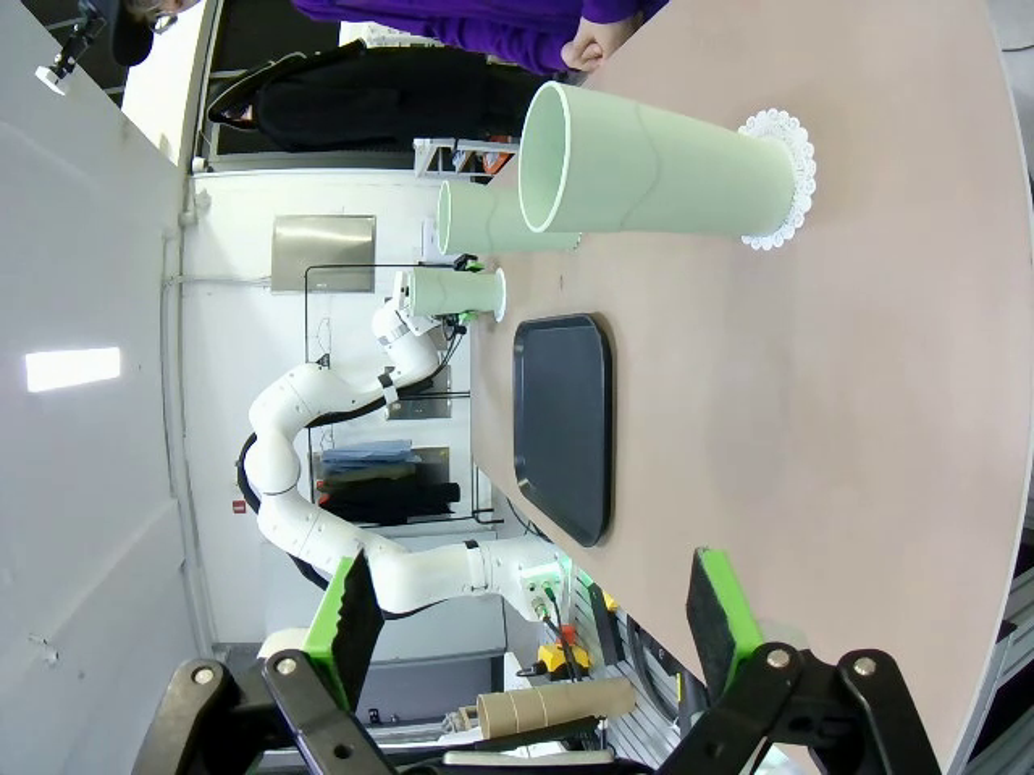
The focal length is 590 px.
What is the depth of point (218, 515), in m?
4.12
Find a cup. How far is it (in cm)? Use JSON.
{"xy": [608, 162], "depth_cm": 27.8}
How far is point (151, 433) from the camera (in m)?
3.42
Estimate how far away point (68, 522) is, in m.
2.18
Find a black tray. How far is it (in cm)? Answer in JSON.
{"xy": [561, 354], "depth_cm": 73.0}
